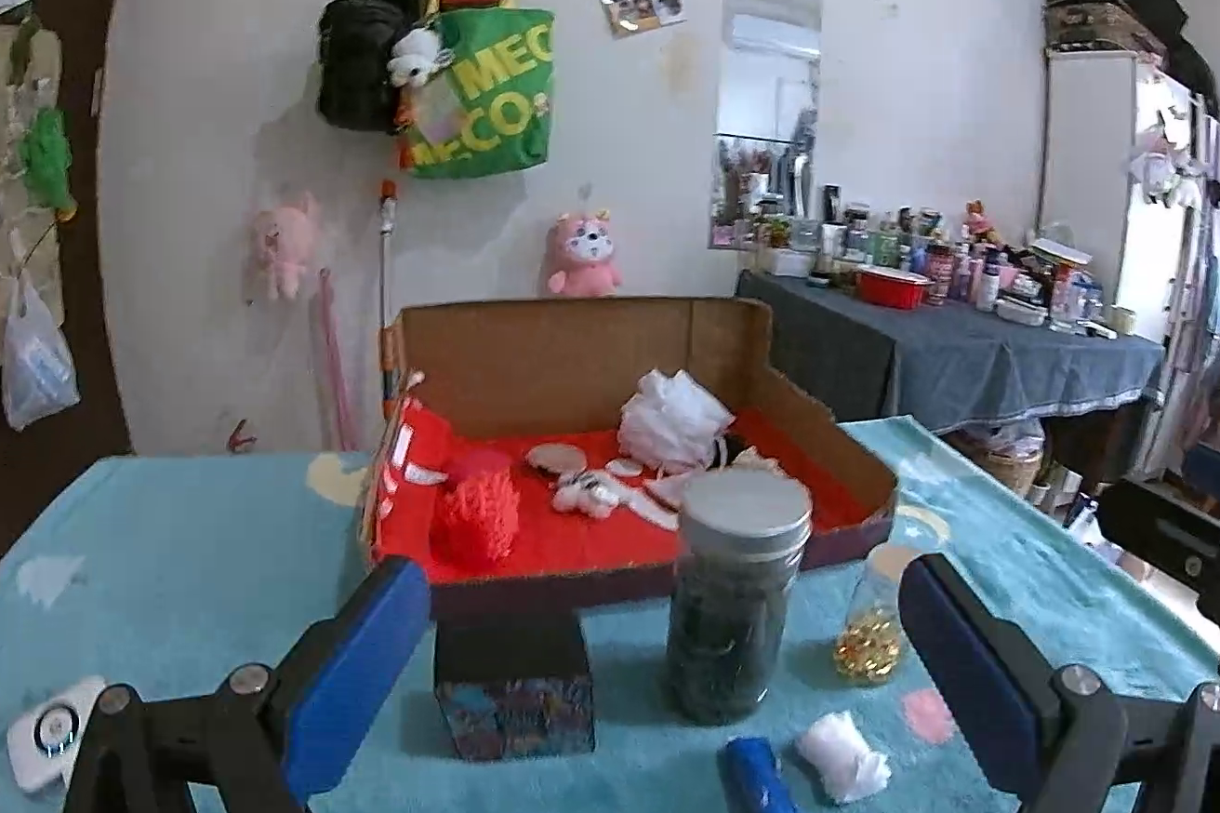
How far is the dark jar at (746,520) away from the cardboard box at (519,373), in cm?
~36.2 centimeters.

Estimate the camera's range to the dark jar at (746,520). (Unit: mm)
~228 millimeters.

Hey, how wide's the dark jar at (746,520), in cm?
~5.2 centimeters.

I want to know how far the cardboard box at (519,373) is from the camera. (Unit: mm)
~538 millimeters.

